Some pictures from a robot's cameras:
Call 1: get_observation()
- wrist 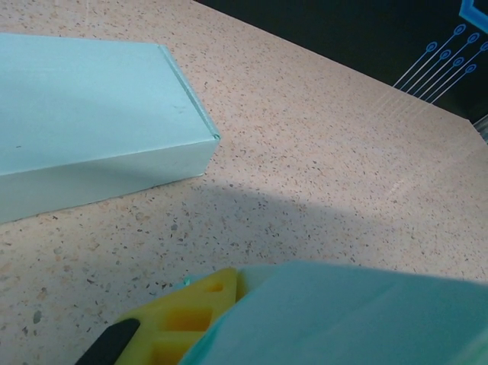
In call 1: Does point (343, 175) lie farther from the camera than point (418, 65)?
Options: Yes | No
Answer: No
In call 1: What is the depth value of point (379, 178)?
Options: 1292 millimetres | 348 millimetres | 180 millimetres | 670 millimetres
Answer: 348 millimetres
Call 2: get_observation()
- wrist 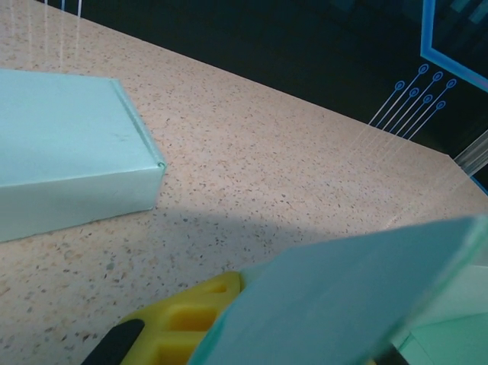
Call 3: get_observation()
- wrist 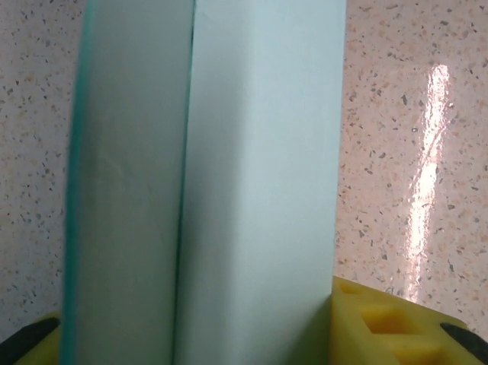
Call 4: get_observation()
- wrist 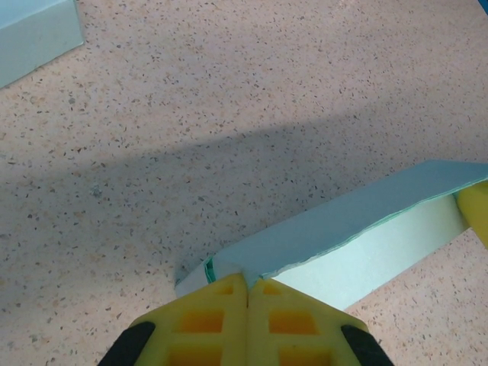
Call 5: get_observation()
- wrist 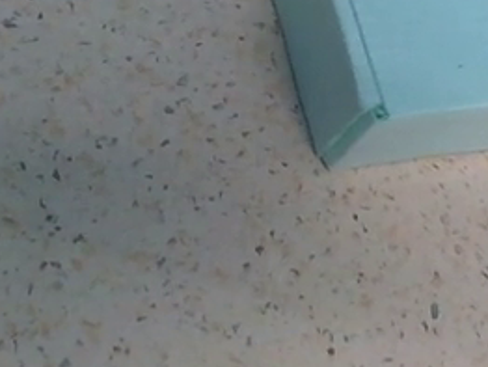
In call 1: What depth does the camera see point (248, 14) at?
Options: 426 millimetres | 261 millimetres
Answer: 426 millimetres
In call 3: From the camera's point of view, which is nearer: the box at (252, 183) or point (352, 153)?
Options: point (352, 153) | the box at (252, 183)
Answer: the box at (252, 183)
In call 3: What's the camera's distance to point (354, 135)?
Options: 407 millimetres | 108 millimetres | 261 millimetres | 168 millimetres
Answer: 168 millimetres
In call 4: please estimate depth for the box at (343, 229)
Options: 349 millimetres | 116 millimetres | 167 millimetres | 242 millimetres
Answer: 116 millimetres
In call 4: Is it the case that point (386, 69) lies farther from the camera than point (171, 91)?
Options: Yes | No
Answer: Yes
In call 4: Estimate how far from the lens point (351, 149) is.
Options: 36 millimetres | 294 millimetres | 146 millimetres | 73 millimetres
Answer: 294 millimetres
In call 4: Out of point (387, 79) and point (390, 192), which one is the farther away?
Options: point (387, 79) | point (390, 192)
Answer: point (387, 79)
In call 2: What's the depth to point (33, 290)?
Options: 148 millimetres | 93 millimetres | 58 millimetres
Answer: 148 millimetres
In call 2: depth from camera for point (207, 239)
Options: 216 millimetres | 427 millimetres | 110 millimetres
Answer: 216 millimetres
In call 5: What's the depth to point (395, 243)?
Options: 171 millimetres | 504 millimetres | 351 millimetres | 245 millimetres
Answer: 245 millimetres
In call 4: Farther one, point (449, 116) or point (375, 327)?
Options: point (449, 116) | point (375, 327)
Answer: point (449, 116)
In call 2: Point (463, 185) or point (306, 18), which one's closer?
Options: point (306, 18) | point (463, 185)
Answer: point (306, 18)
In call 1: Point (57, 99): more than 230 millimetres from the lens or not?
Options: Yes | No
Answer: No
